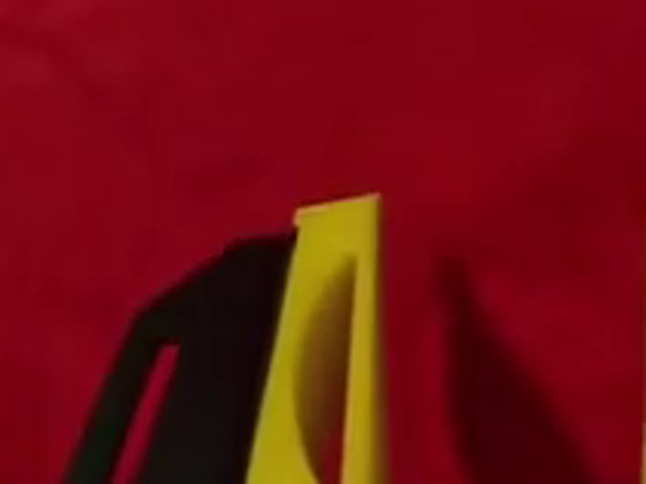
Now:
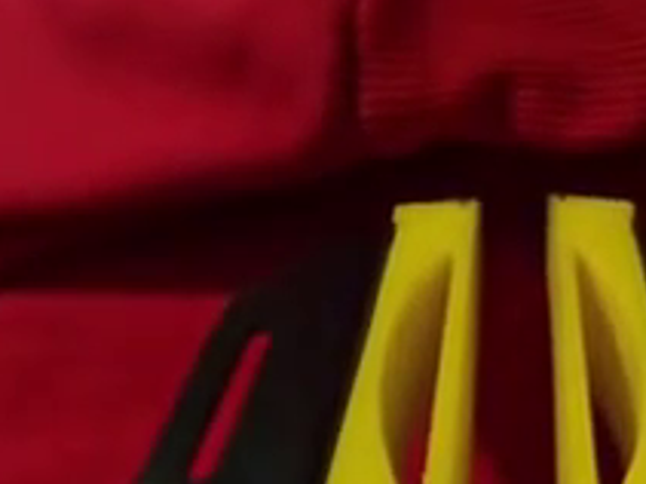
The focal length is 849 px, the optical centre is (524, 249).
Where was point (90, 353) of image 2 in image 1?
out of view
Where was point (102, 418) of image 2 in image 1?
out of view
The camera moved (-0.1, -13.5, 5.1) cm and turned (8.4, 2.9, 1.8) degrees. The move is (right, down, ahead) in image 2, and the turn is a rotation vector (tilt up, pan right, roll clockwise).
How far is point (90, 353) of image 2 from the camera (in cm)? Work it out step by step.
Match in image 1: out of view, so can't triangulate
Estimated depth ≈ 17.9 cm
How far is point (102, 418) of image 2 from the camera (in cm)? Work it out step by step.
Match in image 1: out of view, so can't triangulate
Estimated depth ≈ 17.4 cm
